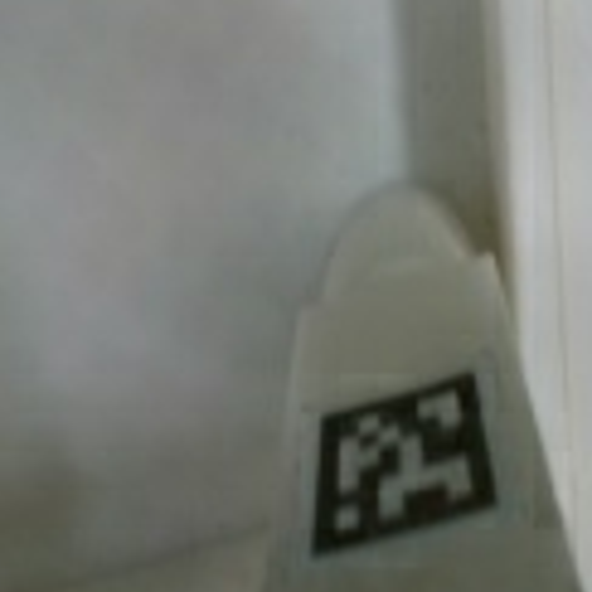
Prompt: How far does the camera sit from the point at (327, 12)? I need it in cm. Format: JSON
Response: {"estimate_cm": 14.4}

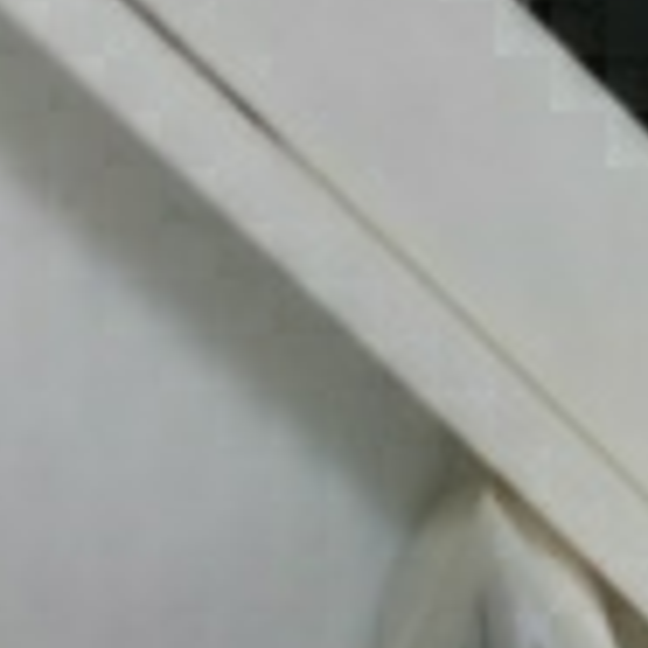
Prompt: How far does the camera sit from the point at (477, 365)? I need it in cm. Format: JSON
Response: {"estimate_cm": 12.3}

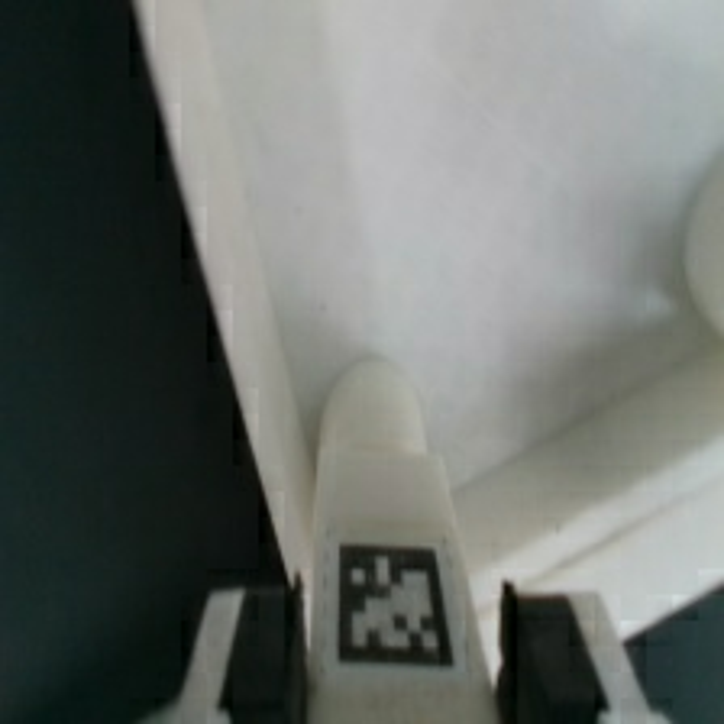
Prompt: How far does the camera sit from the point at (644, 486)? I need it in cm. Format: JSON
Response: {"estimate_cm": 14.1}

